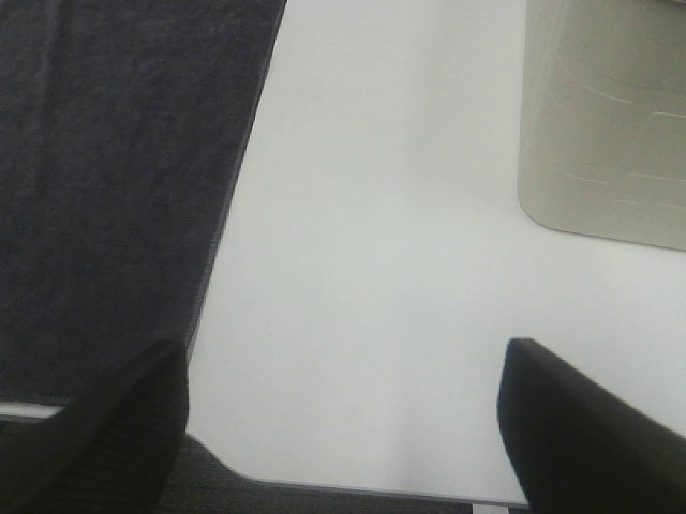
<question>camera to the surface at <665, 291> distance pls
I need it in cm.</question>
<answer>34.3 cm</answer>
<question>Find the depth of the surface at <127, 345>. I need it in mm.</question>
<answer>325 mm</answer>
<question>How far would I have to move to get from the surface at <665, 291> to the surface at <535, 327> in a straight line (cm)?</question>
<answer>8.9 cm</answer>
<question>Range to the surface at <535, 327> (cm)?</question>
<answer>33.1 cm</answer>
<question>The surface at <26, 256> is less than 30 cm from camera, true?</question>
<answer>no</answer>
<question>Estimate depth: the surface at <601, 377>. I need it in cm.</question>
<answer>31.5 cm</answer>
